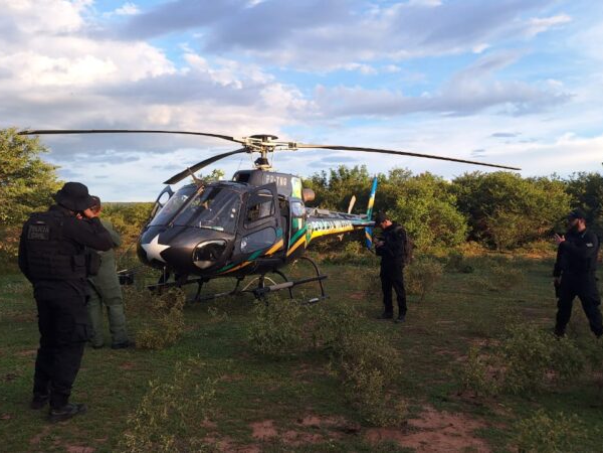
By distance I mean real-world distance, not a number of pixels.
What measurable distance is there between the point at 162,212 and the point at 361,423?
17.4 ft

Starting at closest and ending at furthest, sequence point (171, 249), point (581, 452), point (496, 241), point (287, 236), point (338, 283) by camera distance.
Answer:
1. point (581, 452)
2. point (171, 249)
3. point (287, 236)
4. point (338, 283)
5. point (496, 241)

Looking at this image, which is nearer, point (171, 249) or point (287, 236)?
point (171, 249)

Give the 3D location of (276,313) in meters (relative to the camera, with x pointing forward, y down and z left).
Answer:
(6.40, 1.23, 0.35)

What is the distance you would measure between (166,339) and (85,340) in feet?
7.04

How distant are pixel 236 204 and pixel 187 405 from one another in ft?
14.8

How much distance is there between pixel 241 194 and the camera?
8.20 m

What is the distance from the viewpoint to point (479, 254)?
24.4m

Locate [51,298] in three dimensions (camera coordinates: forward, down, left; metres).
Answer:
(4.23, 0.67, 2.31)

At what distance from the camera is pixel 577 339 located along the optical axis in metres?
5.95

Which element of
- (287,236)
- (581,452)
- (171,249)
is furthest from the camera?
(287,236)

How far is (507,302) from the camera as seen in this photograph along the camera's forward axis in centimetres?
1048

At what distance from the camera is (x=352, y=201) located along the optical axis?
14.2 m

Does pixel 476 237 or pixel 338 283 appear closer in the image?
pixel 338 283

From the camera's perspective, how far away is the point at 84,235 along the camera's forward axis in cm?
435

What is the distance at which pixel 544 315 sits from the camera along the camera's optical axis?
9.04 metres

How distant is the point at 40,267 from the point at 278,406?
8.69ft

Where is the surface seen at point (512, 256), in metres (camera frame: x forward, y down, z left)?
(24.07, 1.60, -11.37)

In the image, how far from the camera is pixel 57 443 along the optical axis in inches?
148

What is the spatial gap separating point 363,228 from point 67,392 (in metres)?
9.55

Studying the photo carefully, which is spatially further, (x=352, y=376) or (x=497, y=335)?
(x=497, y=335)

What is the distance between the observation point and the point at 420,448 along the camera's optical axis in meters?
3.76

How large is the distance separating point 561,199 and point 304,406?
91.4 feet
